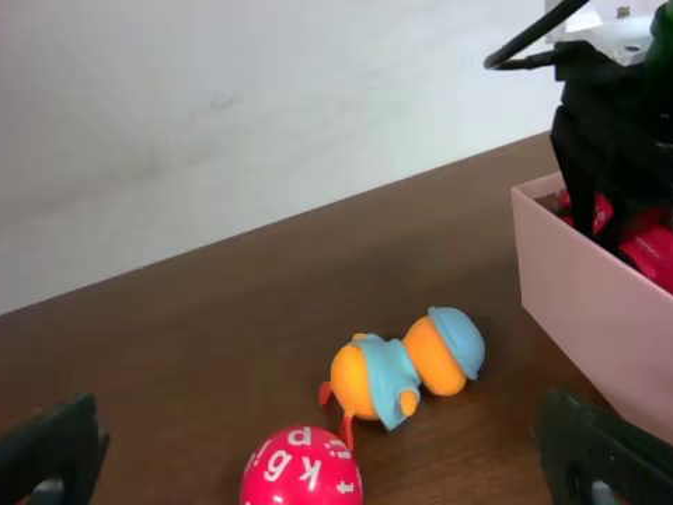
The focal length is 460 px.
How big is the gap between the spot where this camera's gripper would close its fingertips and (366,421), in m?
0.22

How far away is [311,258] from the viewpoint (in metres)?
0.51

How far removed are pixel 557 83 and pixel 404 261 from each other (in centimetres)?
34.8

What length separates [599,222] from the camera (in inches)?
10.02

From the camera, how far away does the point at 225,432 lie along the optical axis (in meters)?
0.33

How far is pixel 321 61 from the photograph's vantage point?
546 mm

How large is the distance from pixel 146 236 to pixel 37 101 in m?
0.20

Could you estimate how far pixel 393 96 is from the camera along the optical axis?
0.57 metres

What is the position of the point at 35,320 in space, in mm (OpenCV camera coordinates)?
(-394, 89, 581)

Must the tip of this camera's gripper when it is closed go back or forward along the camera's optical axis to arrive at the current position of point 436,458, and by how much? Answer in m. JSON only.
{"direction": "forward", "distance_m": 0.168}

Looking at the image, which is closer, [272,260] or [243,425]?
[243,425]

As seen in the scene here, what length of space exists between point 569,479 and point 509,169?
1.706 feet

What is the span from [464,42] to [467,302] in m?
0.35

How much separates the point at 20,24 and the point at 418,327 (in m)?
0.54

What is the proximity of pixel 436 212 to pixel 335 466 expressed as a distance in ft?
1.16

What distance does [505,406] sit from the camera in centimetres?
28.0

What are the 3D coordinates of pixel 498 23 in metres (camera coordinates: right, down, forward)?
(0.195, -0.277, 0.552)

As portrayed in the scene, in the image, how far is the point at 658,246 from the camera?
0.23 meters

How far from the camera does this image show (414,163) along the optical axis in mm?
618

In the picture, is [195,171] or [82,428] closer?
[82,428]

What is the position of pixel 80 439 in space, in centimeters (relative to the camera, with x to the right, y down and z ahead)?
(-4.9, 3.6, 8.6)

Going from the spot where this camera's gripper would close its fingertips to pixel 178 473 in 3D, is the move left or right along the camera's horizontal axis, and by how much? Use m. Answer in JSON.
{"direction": "left", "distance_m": 0.104}

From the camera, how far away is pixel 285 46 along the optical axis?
53.4 centimetres

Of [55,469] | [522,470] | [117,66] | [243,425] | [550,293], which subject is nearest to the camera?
[55,469]

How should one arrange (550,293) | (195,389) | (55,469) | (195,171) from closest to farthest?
(55,469) → (550,293) → (195,389) → (195,171)

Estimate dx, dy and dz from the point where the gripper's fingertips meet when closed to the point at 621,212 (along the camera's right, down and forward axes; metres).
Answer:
(0.135, -0.052, 0.117)
